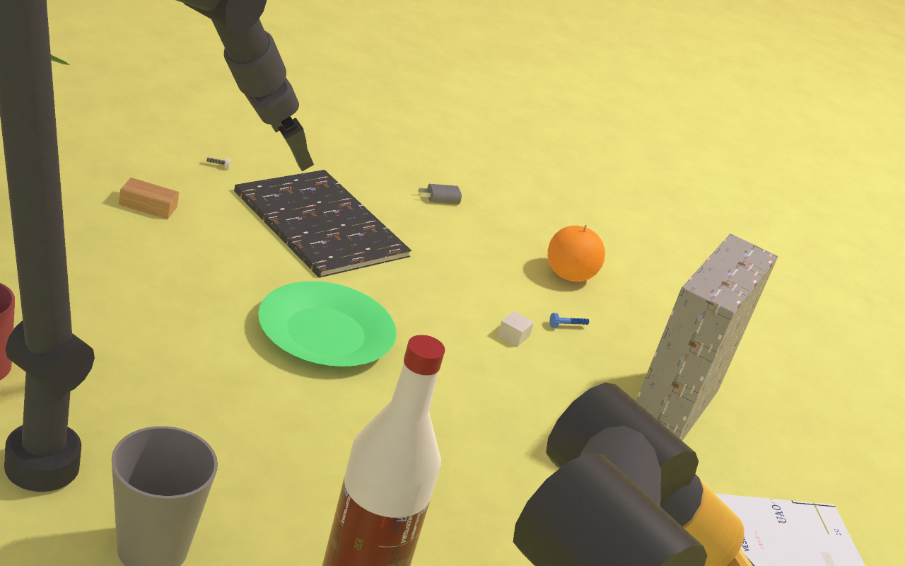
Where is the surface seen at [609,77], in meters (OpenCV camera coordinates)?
(0.288, -0.378, 2.324)

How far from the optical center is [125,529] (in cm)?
110.1

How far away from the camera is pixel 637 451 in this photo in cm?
93.1

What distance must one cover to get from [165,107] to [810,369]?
38.63 inches

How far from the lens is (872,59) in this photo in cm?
275.2

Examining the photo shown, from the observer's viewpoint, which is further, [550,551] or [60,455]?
[60,455]

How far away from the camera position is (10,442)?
3.860ft

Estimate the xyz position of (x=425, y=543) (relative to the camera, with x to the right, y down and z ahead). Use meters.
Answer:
(-0.027, 0.255, 1.243)

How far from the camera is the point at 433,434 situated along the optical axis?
104.1 cm

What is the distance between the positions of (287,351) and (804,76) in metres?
1.541

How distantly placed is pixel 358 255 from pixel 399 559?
60.6 cm

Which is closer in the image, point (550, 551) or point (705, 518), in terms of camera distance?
point (550, 551)

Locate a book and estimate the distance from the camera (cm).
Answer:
(322, 222), 166.5 cm

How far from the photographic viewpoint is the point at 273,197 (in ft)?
5.538

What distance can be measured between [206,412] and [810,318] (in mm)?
886

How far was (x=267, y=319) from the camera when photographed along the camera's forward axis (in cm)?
145.7

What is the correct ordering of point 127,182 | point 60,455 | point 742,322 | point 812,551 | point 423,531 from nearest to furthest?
point 60,455 → point 423,531 → point 812,551 → point 742,322 → point 127,182

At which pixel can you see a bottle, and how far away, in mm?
(391, 470), 1025 mm

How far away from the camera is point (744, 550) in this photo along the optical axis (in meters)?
1.318
